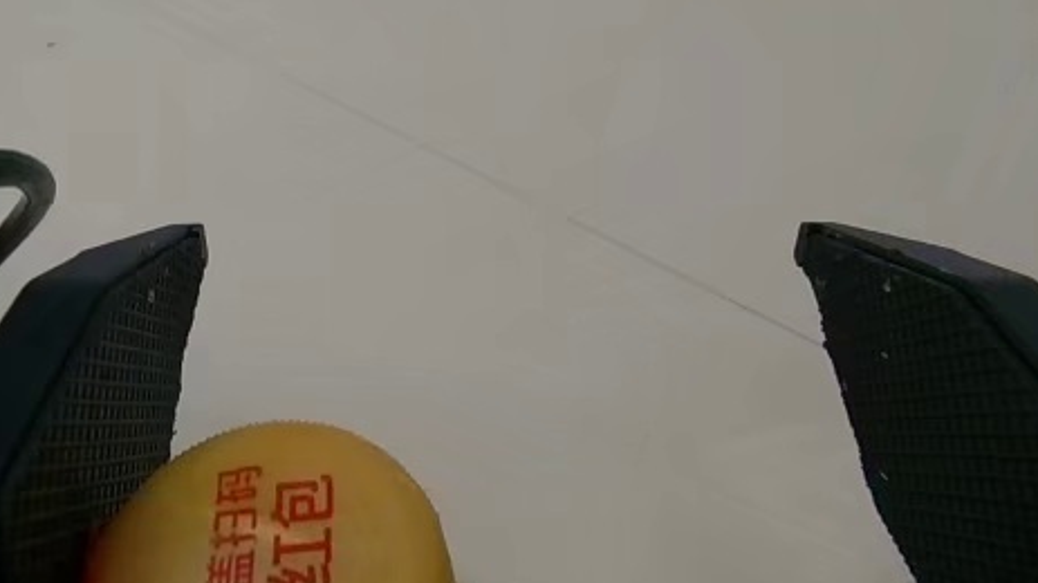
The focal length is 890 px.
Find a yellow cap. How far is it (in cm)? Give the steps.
Position in the image: (267, 572)
Endpoints: (88, 563), (451, 563)
Size in pixels = 451 - 88 = 363 px
Real size ≈ 2.8 cm
Depth = focal length * real size / size in pixels = 890 * 2.8 / 363 = 6.9 cm
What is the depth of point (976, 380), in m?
0.07
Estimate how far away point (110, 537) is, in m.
0.07
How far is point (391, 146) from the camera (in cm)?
38.6
